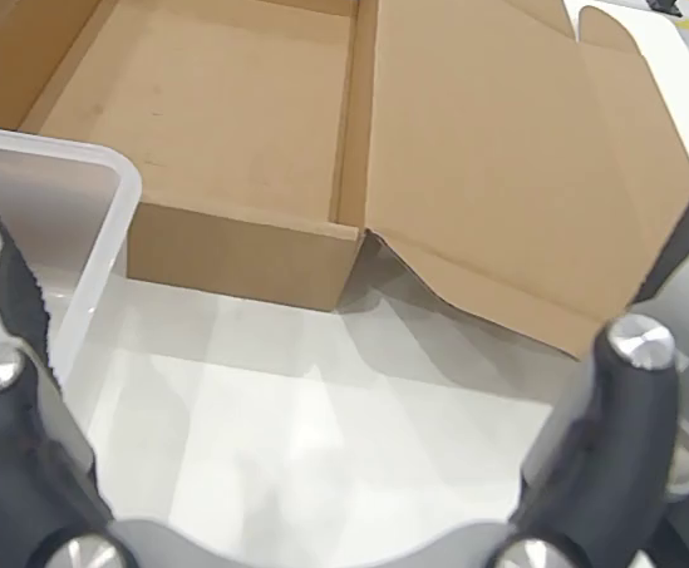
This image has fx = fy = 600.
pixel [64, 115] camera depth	35.8 centimeters
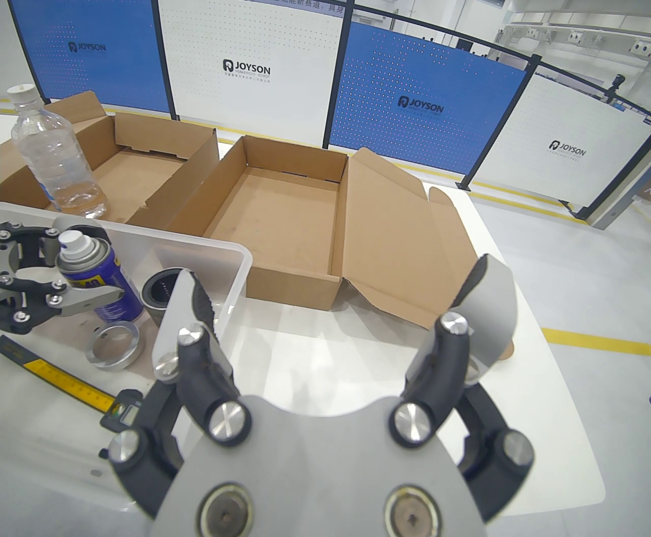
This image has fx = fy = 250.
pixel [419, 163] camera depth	238.2 centimeters
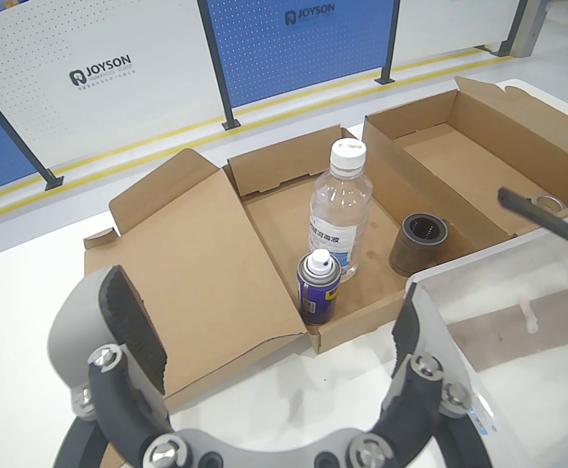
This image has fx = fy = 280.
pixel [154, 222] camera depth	43.6 centimeters
